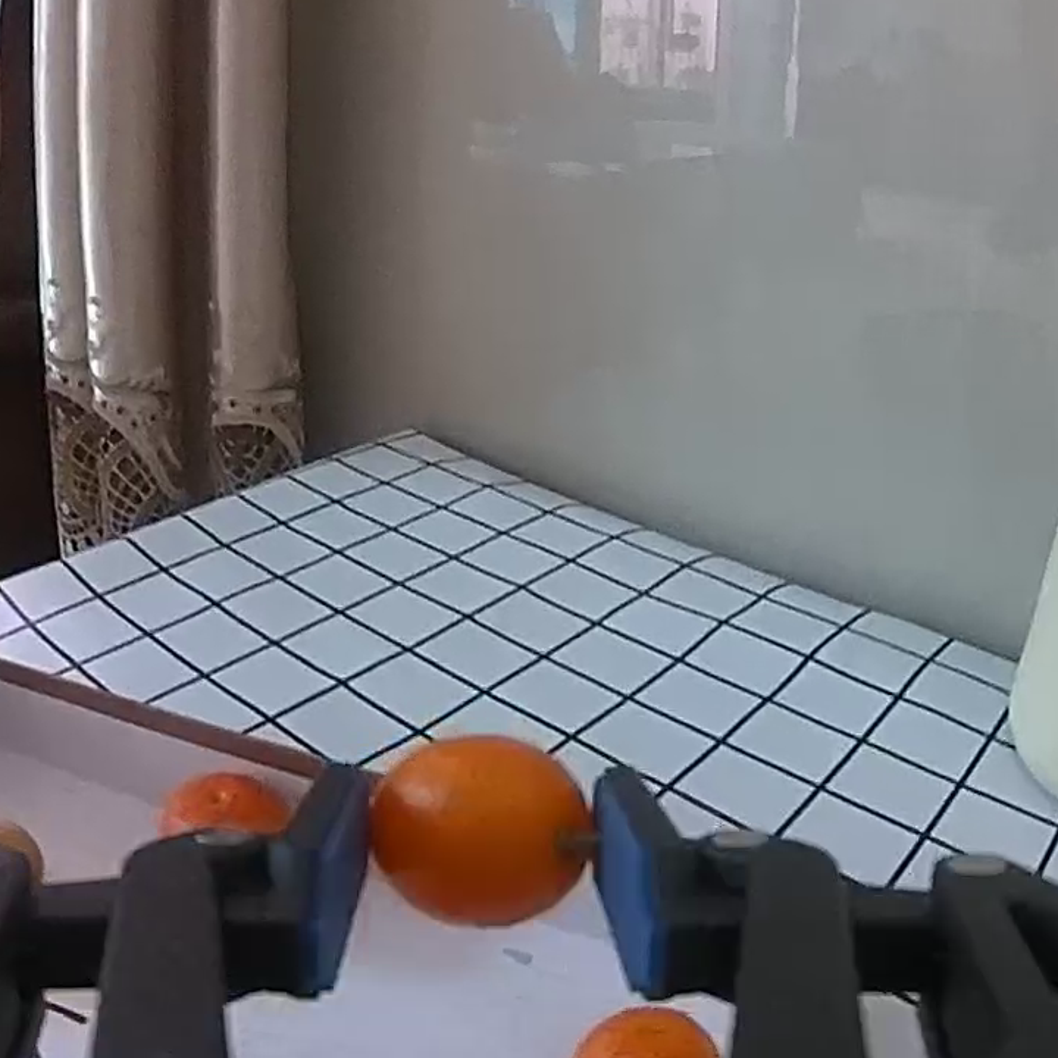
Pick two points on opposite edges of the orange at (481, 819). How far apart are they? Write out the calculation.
Real span ≈ 2.5 cm
Opposite edges: (481, 735), (481, 926)
Span in the image = 926 - 735 = 191 px
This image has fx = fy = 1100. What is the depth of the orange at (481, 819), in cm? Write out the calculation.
Depth = focal length × real span / span in the image = 1100 × 2.5 / 191 = 14.4 cm
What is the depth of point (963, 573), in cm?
51.7
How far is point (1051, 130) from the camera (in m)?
0.42
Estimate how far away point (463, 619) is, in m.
0.53
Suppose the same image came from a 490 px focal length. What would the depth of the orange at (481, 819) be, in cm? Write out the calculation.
Depth = focal length × real span / span in the image = 490 × 2.5 / 191 = 6.4 cm
